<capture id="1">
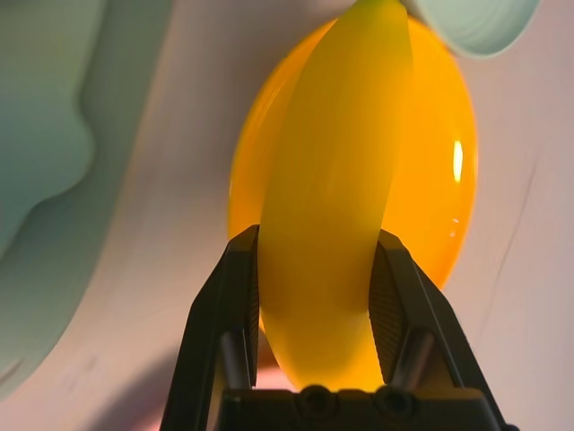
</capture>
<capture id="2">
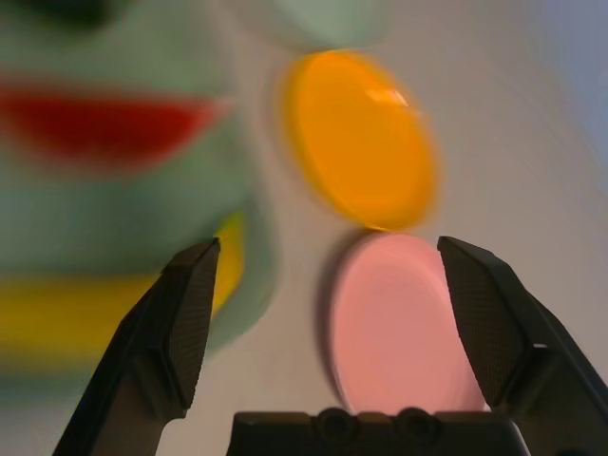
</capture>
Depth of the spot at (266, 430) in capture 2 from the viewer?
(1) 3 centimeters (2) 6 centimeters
(2)
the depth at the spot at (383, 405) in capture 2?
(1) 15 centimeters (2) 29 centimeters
(2)
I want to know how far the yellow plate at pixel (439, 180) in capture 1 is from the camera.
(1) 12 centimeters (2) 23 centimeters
(2)
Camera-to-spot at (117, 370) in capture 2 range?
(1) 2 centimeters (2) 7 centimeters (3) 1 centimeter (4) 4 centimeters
(2)
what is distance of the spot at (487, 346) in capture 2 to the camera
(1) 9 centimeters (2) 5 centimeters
(1)
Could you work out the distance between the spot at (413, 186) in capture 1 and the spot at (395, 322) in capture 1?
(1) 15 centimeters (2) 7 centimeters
(1)
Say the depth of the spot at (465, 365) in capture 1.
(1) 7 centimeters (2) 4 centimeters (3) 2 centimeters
(1)
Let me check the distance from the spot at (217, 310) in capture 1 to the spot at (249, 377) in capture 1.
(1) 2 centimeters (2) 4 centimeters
(1)
